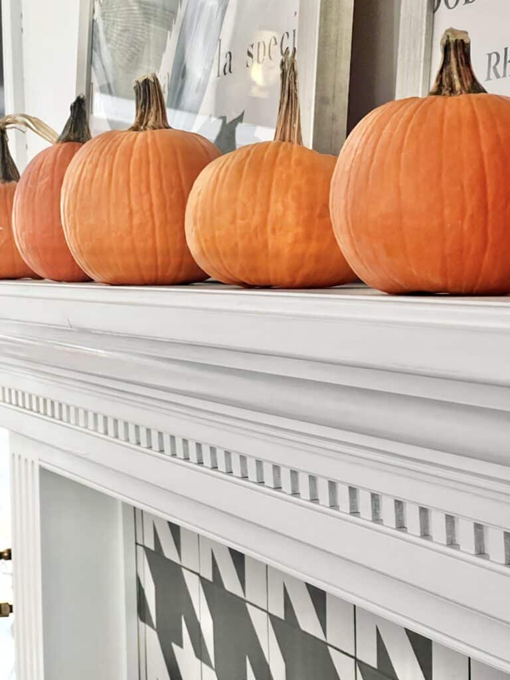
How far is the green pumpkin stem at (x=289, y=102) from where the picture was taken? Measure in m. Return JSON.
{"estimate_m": 1.224}
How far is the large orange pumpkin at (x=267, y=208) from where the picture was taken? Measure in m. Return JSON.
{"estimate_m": 1.181}
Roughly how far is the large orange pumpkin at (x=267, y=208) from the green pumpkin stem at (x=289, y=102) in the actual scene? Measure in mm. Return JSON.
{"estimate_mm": 119}
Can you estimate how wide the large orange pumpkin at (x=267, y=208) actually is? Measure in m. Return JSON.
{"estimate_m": 0.136}
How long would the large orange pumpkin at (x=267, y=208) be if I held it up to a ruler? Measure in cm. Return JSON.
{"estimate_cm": 22.5}
